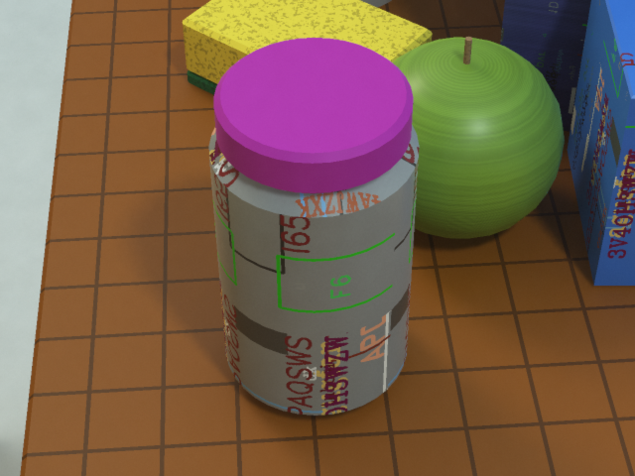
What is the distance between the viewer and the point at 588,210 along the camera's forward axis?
0.49m

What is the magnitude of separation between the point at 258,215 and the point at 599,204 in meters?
0.15

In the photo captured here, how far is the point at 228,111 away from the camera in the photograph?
377 millimetres

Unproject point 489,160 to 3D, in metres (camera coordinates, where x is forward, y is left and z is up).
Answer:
(0.457, -0.059, 0.027)

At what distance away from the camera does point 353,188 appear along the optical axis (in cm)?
37.6

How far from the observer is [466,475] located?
1.398ft

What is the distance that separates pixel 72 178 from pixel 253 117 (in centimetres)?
17.5

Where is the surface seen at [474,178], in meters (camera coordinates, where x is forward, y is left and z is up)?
(0.458, -0.054, 0.021)

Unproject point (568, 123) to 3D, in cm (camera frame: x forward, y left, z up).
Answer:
(54.4, -10.2, 4.7)

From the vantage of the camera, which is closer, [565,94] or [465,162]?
[465,162]

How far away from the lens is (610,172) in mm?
455

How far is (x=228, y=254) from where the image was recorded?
40.5 cm

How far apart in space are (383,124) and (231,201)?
0.163ft

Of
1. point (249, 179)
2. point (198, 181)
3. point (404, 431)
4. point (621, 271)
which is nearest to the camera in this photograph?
point (249, 179)

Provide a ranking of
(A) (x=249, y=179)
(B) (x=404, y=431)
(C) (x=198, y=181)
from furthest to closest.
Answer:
(C) (x=198, y=181), (B) (x=404, y=431), (A) (x=249, y=179)

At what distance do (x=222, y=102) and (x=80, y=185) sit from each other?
16.2 centimetres

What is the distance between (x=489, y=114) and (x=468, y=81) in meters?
0.01

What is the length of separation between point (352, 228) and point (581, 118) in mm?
161

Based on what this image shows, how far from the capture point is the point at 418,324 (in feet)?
1.55

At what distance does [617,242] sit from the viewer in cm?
46.9

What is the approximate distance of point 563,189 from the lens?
52.3 cm

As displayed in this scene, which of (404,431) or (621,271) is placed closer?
(404,431)
